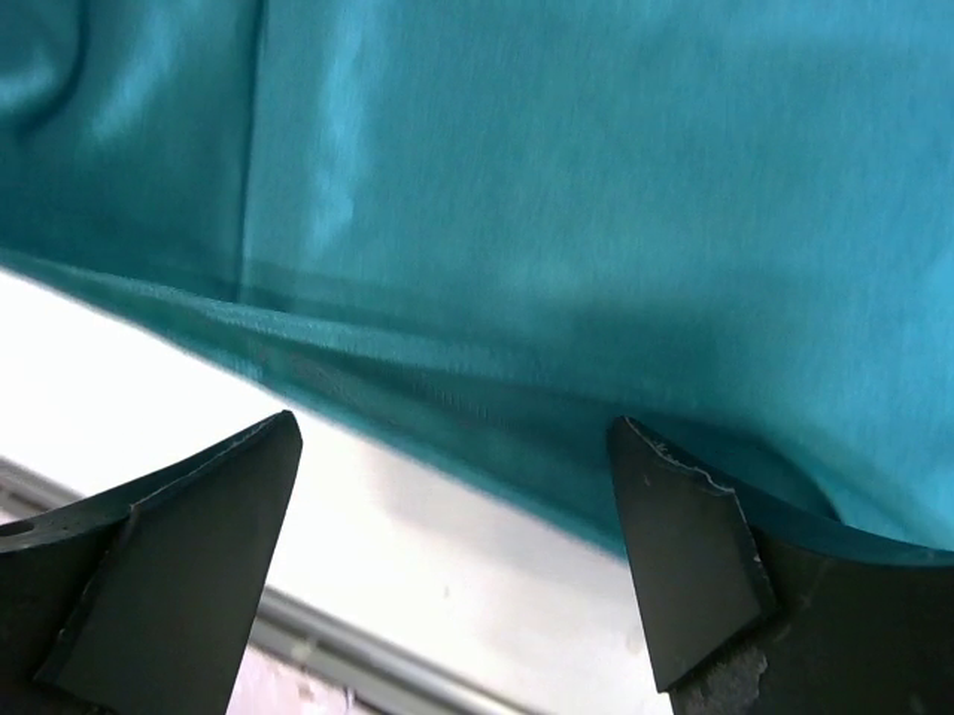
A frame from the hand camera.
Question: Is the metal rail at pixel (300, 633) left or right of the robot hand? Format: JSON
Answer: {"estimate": "left"}

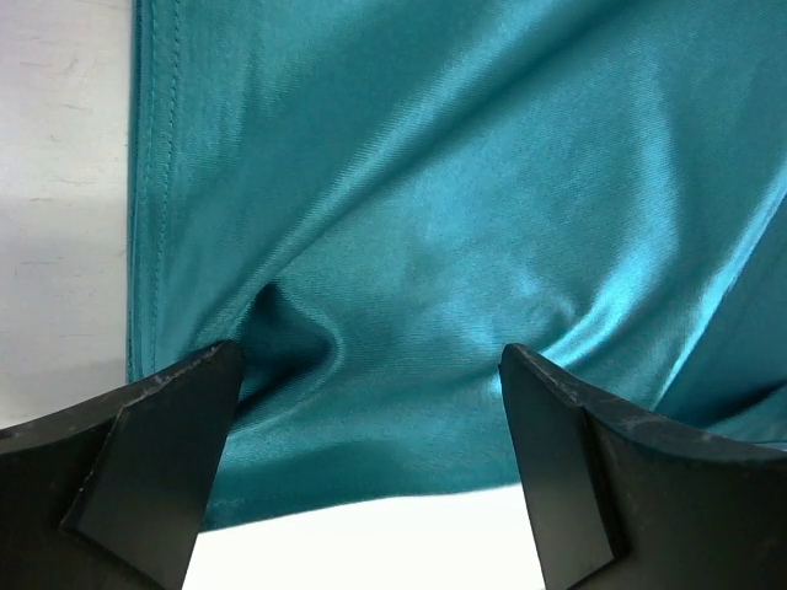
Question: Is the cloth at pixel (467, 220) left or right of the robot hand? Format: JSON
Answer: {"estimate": "right"}

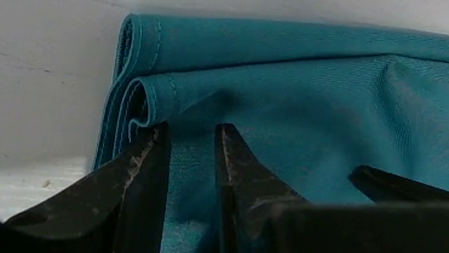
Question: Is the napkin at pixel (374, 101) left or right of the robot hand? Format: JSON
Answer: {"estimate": "right"}

